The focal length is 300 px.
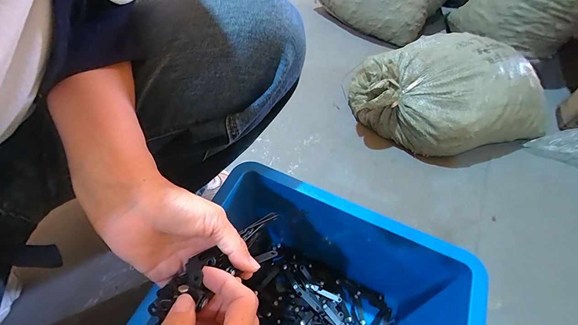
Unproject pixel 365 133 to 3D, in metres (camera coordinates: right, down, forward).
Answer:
(0.177, -0.066, 0.683)

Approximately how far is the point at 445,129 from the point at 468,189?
141mm

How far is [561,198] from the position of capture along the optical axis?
23.56 inches

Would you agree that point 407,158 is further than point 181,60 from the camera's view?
Yes

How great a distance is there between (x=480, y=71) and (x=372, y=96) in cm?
24.5

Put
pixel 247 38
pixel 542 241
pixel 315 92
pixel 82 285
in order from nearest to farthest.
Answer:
1. pixel 247 38
2. pixel 82 285
3. pixel 542 241
4. pixel 315 92

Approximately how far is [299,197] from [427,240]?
149 millimetres

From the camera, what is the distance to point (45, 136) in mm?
308

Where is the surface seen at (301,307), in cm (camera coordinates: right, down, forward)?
(1.9, 21.6, 44.0)

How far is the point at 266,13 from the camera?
250mm

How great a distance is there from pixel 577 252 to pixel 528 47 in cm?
54.0

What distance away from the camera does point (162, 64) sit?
0.844ft

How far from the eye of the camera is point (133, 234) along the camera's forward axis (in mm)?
196

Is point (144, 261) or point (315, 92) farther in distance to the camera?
point (315, 92)

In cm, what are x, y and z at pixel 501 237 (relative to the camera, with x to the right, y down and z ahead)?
(40.1, 14.1, 55.6)

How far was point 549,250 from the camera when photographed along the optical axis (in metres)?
0.52

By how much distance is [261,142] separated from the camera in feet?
2.15

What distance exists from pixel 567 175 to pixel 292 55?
746 millimetres

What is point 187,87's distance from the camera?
0.26 metres

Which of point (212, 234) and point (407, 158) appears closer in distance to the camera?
point (212, 234)

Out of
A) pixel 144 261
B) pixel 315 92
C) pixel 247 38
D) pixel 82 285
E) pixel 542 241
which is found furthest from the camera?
pixel 315 92

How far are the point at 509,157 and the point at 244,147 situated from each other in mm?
643

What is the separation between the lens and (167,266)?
8.93 inches
